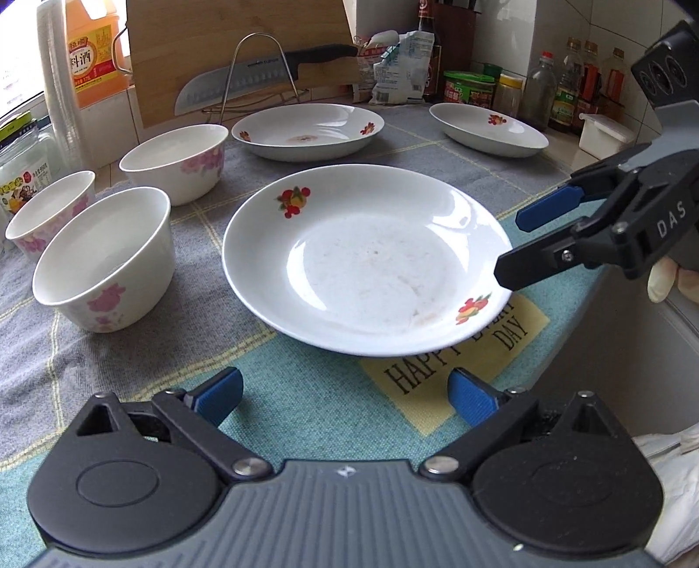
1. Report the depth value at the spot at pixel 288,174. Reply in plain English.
Relative to the camera, the spot at pixel 288,174 sits at a depth of 30.8 cm.
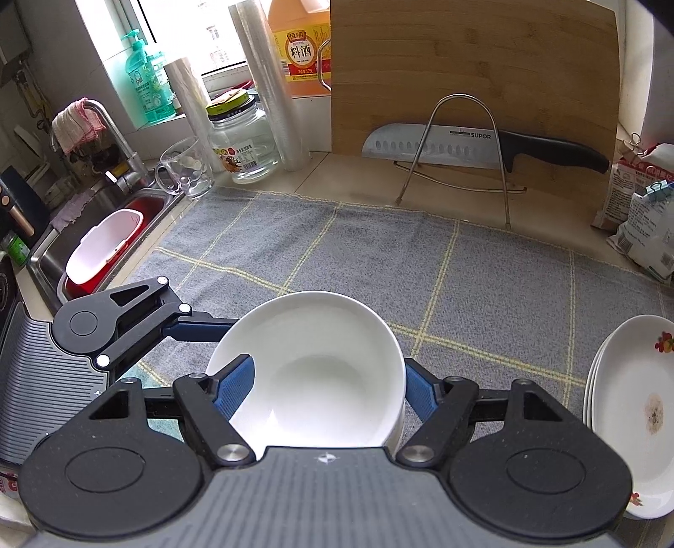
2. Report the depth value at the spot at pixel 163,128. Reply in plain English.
Relative to the camera, the spot at pixel 163,128 sits at a depth of 64.8 cm.
